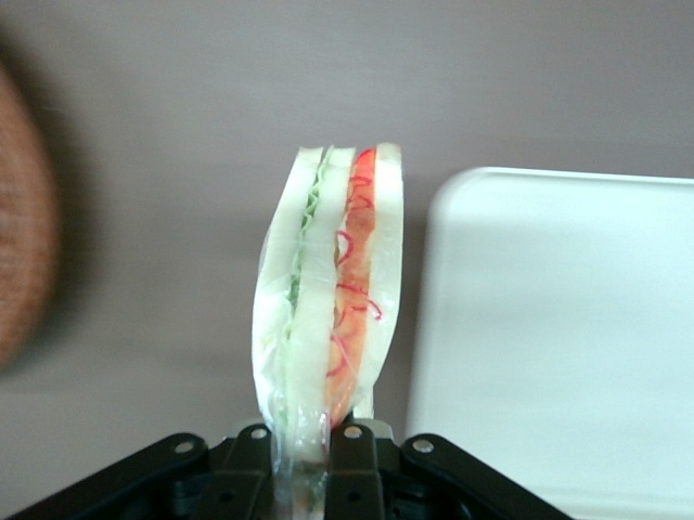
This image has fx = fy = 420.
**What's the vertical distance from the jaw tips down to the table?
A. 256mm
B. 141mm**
B

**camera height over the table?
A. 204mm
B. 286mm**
B

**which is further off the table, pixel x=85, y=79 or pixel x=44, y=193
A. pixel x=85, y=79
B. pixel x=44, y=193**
B

